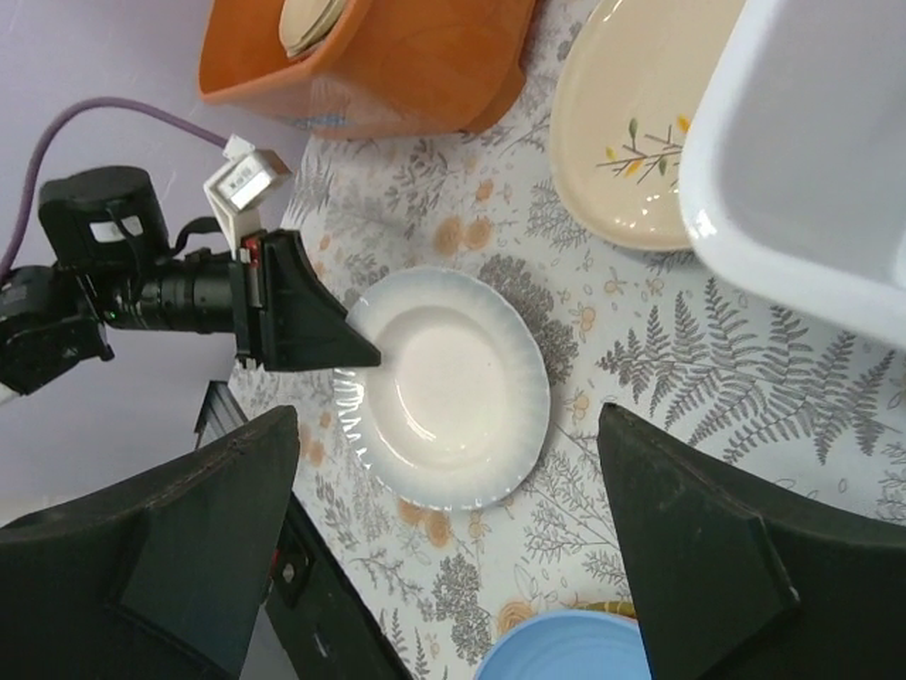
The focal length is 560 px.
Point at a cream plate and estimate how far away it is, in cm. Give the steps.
Location: (445, 421)
Edges: (416, 503), (470, 278)
Span in the image = √((470 − 416)² + (503 − 278)²) = 231 px
Actual span ≈ 17.4 cm
Depth = focal length × actual span ÷ span in the image = 560 × 17.4 ÷ 231 = 42.2 cm
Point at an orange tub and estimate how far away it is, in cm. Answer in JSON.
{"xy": [404, 67], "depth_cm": 40.2}
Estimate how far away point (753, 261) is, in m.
0.143
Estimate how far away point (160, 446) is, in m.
0.868
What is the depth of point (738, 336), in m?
0.305
